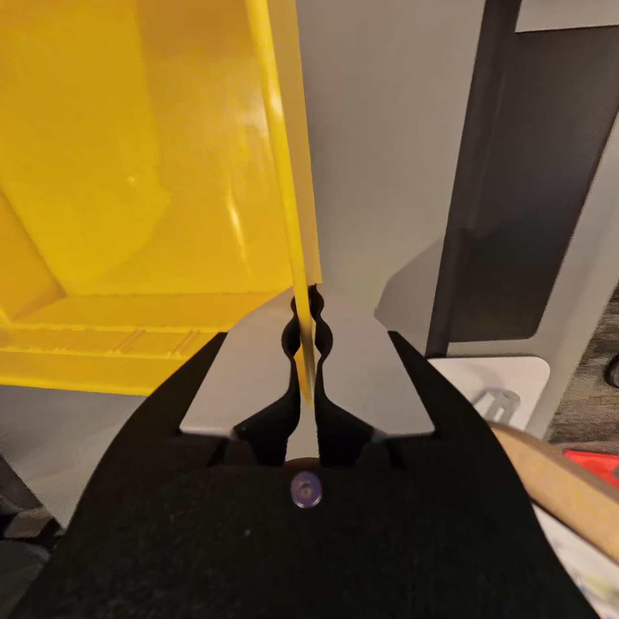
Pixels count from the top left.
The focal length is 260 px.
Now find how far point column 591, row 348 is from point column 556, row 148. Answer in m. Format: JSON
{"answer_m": 1.373}

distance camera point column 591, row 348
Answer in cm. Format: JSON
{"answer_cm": 110.6}

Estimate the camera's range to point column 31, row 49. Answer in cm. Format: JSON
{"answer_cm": 15.2}

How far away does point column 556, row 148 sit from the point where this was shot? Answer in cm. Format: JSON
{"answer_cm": 21.2}

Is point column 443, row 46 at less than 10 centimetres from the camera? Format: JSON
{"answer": false}

